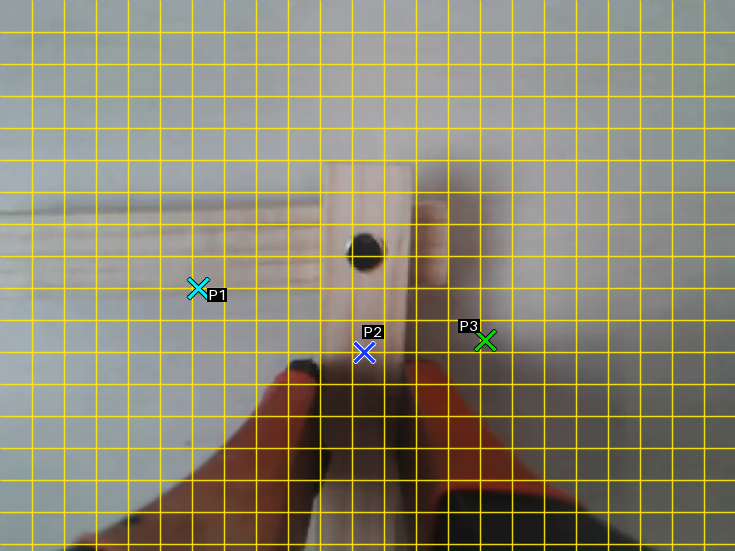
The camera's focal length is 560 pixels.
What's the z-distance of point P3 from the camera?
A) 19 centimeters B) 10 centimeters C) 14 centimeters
C) 14 centimeters
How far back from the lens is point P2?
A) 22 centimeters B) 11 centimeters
B) 11 centimeters
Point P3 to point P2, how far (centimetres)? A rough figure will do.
4 centimeters
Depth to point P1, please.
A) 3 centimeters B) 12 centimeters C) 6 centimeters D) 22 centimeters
B) 12 centimeters
